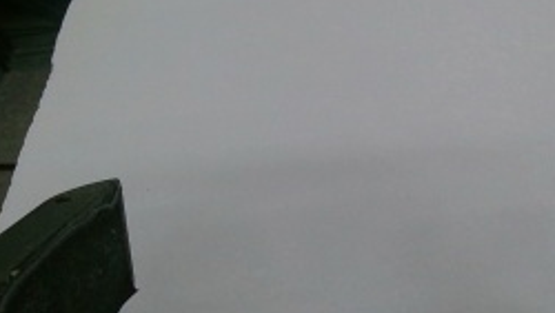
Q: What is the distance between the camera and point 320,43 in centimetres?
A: Approx. 23.5 cm.
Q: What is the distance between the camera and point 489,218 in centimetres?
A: Approx. 16.0 cm.
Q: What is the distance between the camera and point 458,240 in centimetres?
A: Approx. 15.6 cm.
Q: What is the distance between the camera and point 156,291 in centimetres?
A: Approx. 15.8 cm.
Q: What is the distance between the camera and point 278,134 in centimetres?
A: Approx. 19.9 cm.
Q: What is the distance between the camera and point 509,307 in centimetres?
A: Approx. 13.8 cm.
